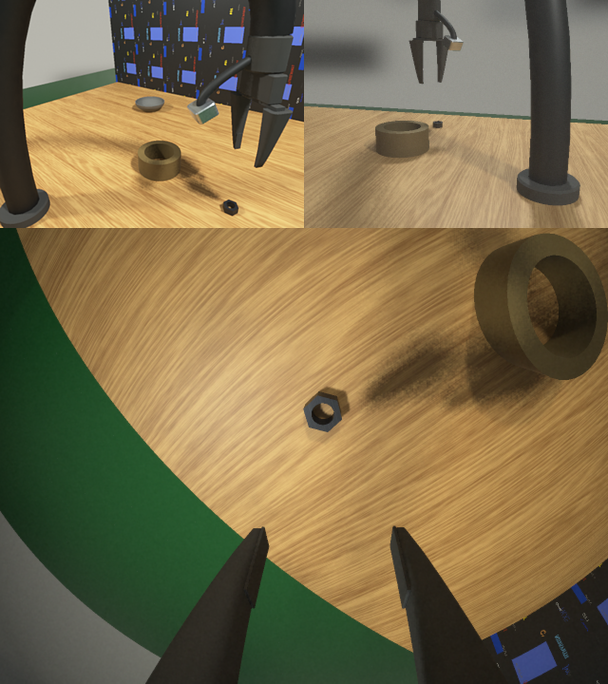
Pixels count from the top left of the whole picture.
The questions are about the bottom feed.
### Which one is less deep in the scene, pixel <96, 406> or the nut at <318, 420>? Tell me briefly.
The nut at <318, 420> is nearer.

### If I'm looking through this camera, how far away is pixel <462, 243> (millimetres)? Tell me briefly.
Pixel <462, 243> sits about 138 millimeters away.

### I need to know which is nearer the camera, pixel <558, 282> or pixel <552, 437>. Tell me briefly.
I'd say pixel <558, 282>.

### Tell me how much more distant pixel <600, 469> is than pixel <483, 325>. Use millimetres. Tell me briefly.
About 37 millimeters further away.

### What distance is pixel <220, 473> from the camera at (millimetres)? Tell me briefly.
It's about 251 millimeters away.

